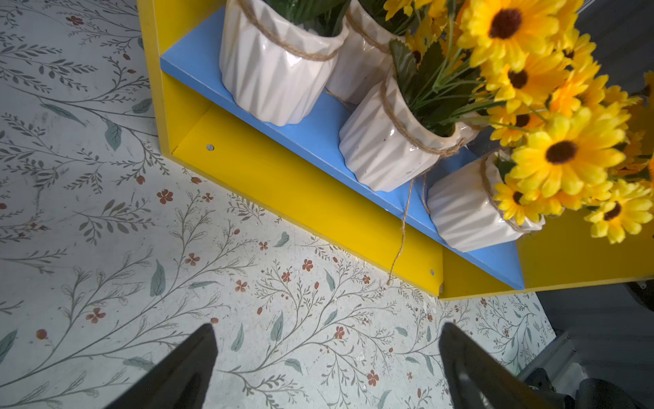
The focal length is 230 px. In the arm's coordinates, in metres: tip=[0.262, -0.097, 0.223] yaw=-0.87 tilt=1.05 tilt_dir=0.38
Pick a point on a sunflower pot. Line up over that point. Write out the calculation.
Sunflower pot: at (278, 61)
Where the gripper would land: (238, 337)
Gap right in the image ≈ -0.035 m, after correcting for the viewing angle (in raw pixels, the point is right of the landing spot)
Gap up in the image ≈ 0.159 m
Image right, in the arm's axes = (cos(yaw), sin(yaw)) = (cos(-0.87), sin(-0.87)) = (0.645, -0.764)
Image up, in the arm's axes = (-sin(yaw), cos(yaw)) = (0.764, 0.645)
Move = gap right · image right + gap up · image up = -0.035 · (0.645, -0.764) + 0.159 · (0.764, 0.645) = (0.099, 0.129) m
Goal = tip + move = (0.262, -0.097) + (0.099, 0.129) = (0.361, 0.032) m
Distance to move = √(0.099² + 0.129²) = 0.163 m
Lined up to begin with (within 0.02 m)? 0.163 ≥ 0.02, so no
